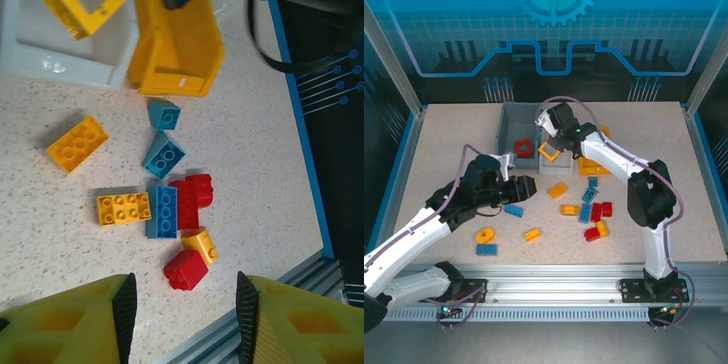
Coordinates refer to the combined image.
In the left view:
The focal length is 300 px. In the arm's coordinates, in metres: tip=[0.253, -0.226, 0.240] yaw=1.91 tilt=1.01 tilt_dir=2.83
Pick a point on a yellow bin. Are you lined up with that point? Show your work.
Yellow bin: pixel (175, 53)
Going straight down, the gripper lands at: (7, 270)
Error right in the image ≈ 0.179 m
Error up in the image ≈ 0.313 m
Image right, in the arm's axes = (cos(yaw), sin(yaw)) = (cos(1.91), sin(1.91)) = (-0.333, 0.943)
Image up, in the arm's axes = (-sin(yaw), cos(yaw)) = (-0.943, -0.333)
Move = error right × image right + error up × image up = 0.179 × (-0.333, 0.943) + 0.313 × (-0.943, -0.333) = (-0.355, 0.065) m
Target = tip + move = (0.253, -0.226) + (-0.355, 0.065) = (-0.102, -0.161) m
Length of the move = √((-0.355)² + 0.065²) = 0.361 m
Lined up (within 0.02 m)? 0.361 ≥ 0.02, so no
